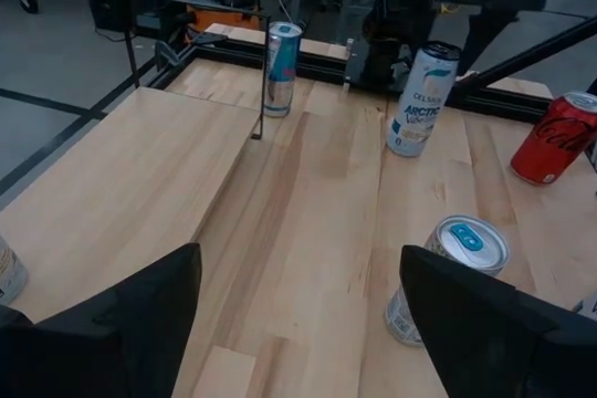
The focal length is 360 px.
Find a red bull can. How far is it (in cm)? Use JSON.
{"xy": [283, 32], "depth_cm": 52.1}
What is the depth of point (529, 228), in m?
0.468
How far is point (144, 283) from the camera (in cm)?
7.6
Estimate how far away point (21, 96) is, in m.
2.371
